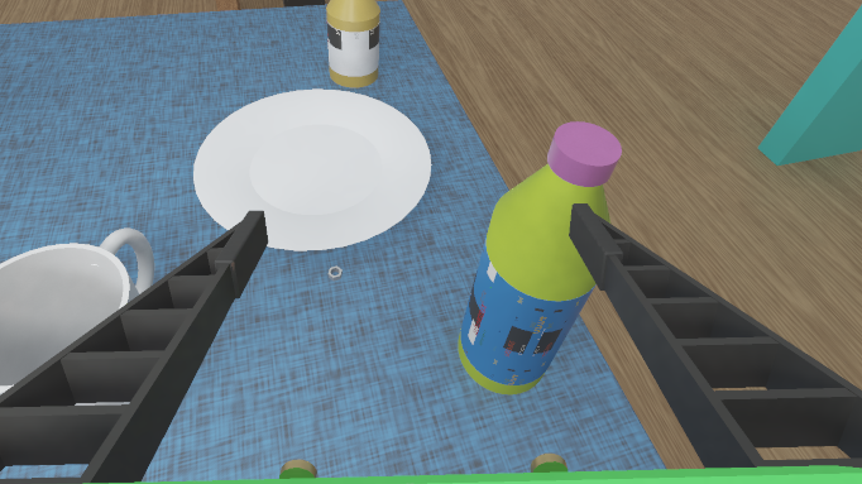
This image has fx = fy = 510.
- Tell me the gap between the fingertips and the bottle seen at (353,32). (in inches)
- 16 inches
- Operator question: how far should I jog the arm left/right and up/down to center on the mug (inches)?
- left 9 inches, down 4 inches
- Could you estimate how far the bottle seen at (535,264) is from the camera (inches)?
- 10 inches
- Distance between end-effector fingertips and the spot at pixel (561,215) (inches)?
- 4 inches
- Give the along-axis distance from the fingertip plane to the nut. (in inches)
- 8 inches
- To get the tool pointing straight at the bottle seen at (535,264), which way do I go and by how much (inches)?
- right 2 inches, down 2 inches
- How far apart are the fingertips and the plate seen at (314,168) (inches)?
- 13 inches
